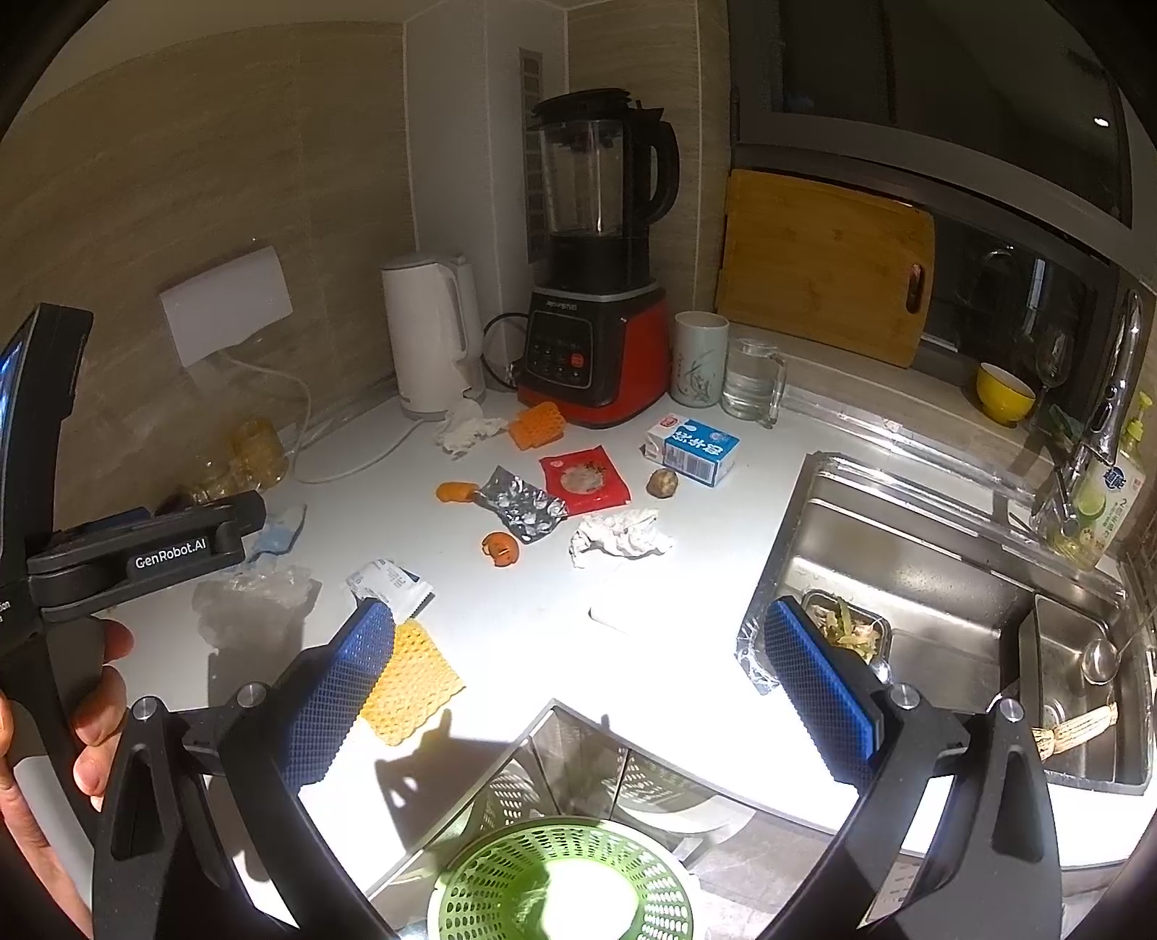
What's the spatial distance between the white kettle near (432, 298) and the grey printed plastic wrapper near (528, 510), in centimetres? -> approx. 33.2 centimetres
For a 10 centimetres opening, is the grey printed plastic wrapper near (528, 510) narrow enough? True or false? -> true
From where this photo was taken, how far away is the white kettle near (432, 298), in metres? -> approx. 0.568 metres
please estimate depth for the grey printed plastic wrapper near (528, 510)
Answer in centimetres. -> approx. 49.5 centimetres
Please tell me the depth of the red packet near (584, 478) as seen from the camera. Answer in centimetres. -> approx. 53.6 centimetres
